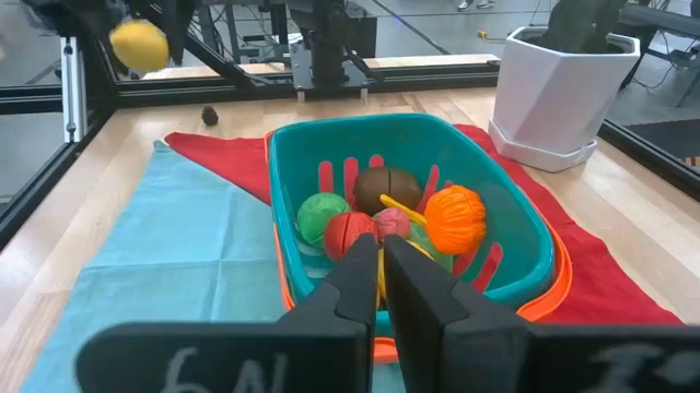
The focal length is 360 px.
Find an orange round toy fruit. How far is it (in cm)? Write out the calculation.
Pixel: (455, 209)
Edges: (453, 185), (457, 253)
Size in pixels = √((457 - 453)² + (253 - 185)²) = 68 px
Physical size ≈ 5.1 cm
Distance = focal length × physical size / size in pixels = 360 × 5.1 / 68 = 27.0 cm
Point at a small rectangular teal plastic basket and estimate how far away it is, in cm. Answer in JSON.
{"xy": [419, 143], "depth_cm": 34.9}
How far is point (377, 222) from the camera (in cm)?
29.0
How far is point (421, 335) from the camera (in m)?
0.075
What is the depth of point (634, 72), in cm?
328.4
